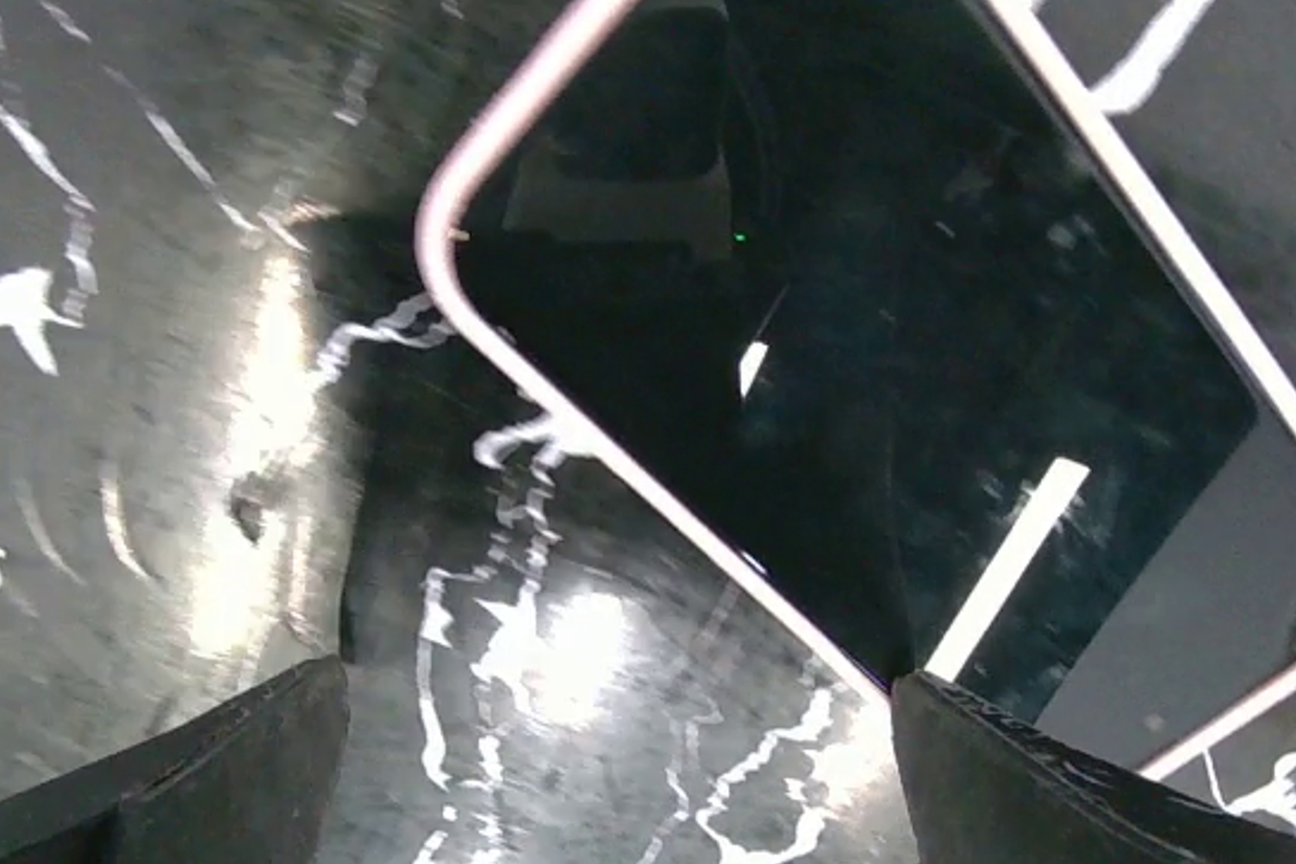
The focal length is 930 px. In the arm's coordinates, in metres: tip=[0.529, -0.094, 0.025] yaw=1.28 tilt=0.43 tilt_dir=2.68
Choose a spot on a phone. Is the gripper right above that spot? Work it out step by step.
Phone: at (942, 341)
Spot straight below the gripper: (619, 649)
Error right in the image ≈ 0.047 m
Error up in the image ≈ 0.054 m
Image right, in the arm's axes = (cos(yaw), sin(yaw)) = (cos(1.28), sin(1.28)) = (0.287, 0.958)
Image up, in the arm's axes = (-sin(yaw), cos(yaw)) = (-0.958, 0.287)
Move = error right · image right + error up · image up = 0.047 · (0.287, 0.958) + 0.054 · (-0.958, 0.287) = (-0.038, 0.061) m
Goal = tip + move = (0.529, -0.094) + (-0.038, 0.061) = (0.491, -0.033) m
Length of the move = √((-0.038)² + 0.061²) = 0.072 m
Lined up (within 0.02 m)? 0.072 ≥ 0.02, so no
